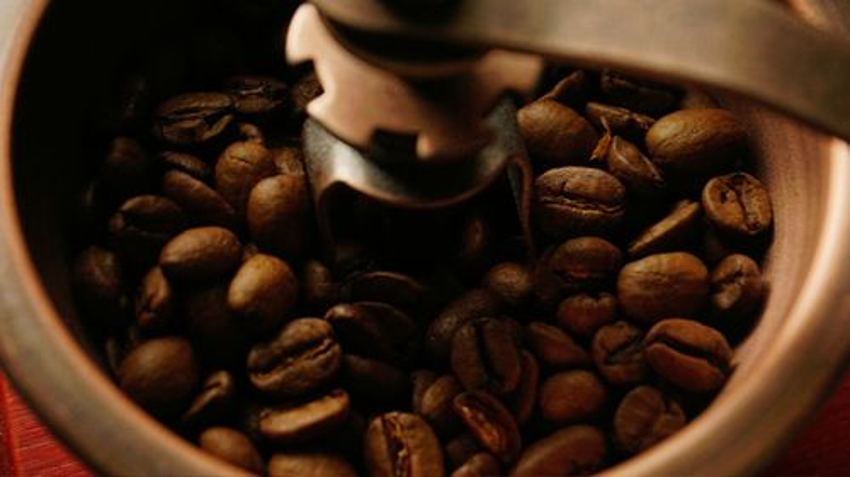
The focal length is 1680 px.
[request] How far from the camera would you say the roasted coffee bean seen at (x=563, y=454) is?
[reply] ~18.8 cm
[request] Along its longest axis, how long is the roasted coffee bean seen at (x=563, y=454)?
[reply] ~1.1 cm
